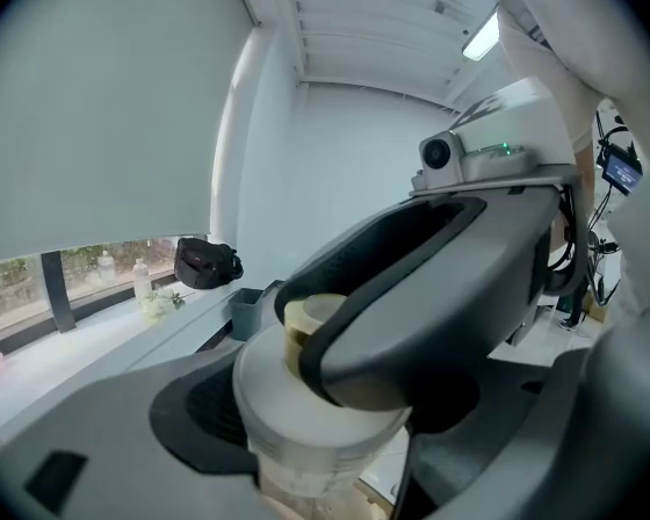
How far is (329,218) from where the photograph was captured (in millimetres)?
2046

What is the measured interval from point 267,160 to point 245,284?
108.4 centimetres

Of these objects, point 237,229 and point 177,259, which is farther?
point 237,229

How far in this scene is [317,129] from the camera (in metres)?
1.842

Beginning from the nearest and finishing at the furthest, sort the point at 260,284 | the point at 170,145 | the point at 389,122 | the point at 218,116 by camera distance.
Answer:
the point at 170,145, the point at 218,116, the point at 260,284, the point at 389,122

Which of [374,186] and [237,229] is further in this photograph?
[374,186]

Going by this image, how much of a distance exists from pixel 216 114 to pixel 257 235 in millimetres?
958

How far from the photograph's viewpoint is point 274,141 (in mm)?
1423

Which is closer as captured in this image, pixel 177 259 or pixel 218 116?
pixel 177 259

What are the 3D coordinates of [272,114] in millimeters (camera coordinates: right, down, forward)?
(-453, -1290, 1244)

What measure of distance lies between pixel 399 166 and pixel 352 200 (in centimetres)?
74.6

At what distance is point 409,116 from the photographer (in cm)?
179.7

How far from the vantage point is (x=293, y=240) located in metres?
2.088

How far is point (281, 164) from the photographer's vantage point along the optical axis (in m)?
1.724

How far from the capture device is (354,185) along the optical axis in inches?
77.66

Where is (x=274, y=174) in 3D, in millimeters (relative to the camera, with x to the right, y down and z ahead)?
(-494, -847, 1593)

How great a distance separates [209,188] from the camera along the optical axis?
972 mm

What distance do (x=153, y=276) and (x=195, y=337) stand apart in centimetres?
42.9

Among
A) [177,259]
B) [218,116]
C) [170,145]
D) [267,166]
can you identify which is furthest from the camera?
[267,166]

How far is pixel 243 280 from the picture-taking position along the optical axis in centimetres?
125.4

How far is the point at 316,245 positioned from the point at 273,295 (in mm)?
774

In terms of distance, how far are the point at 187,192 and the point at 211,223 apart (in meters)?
0.303

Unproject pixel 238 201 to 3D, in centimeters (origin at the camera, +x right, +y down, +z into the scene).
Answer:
(-56.6, -38.7, 104.7)
